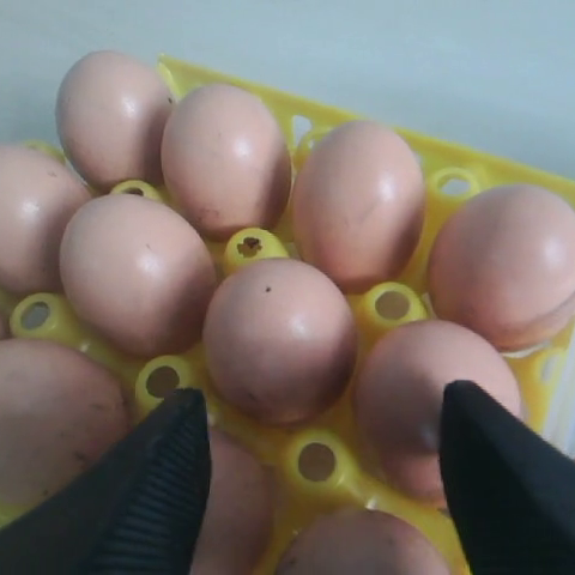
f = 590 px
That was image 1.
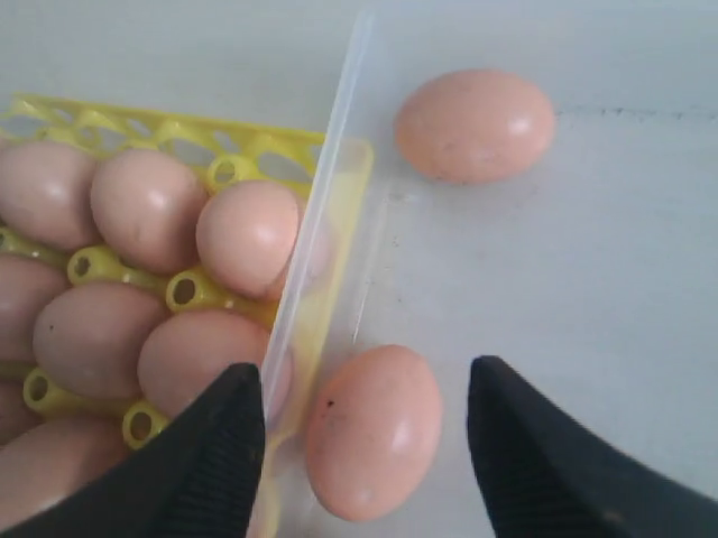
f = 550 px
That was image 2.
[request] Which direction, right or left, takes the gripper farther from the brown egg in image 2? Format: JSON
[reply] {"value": "right"}
